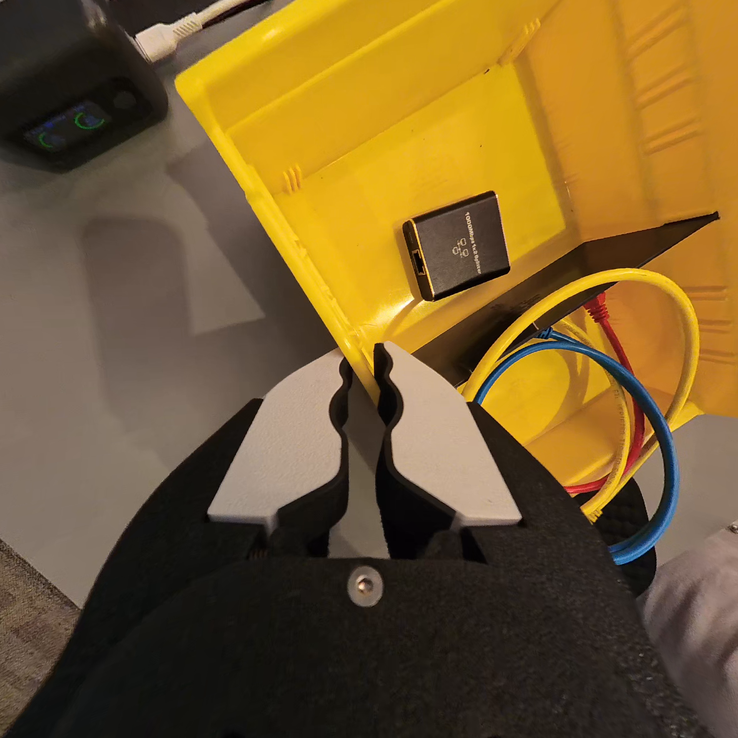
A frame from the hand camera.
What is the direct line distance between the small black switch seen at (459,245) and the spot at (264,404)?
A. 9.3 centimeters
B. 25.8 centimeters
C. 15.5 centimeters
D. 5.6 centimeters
C

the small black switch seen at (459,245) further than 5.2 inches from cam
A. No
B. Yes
B

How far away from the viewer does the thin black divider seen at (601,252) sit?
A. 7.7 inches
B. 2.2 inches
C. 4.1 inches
A

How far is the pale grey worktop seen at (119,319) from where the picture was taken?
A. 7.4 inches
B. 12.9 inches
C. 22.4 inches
A

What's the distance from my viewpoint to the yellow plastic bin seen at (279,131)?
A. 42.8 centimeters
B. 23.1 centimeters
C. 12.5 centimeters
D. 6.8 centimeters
C

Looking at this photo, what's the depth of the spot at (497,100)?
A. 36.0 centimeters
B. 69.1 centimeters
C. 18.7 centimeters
C

